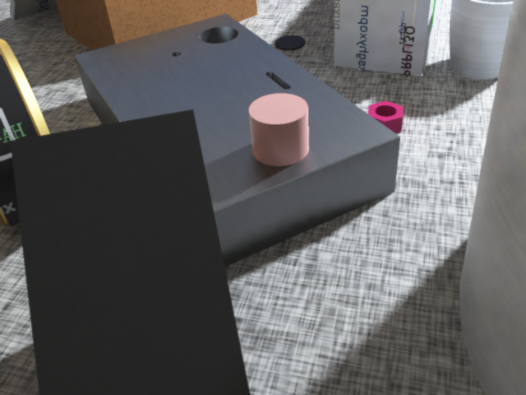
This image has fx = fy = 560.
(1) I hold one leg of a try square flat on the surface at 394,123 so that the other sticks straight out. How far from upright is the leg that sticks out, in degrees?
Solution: 89
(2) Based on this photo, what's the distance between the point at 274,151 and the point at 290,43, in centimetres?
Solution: 20
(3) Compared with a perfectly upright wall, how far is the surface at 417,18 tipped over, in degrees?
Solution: 0
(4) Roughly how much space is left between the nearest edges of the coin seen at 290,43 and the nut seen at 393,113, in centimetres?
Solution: 11
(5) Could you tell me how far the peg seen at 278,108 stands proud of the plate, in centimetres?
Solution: 2
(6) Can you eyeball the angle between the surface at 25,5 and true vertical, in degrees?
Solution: 46
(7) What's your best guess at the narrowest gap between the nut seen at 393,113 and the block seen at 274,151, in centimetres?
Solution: 2
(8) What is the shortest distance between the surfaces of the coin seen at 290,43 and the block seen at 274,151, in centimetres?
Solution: 3
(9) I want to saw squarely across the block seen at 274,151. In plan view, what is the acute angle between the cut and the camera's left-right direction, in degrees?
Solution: 26
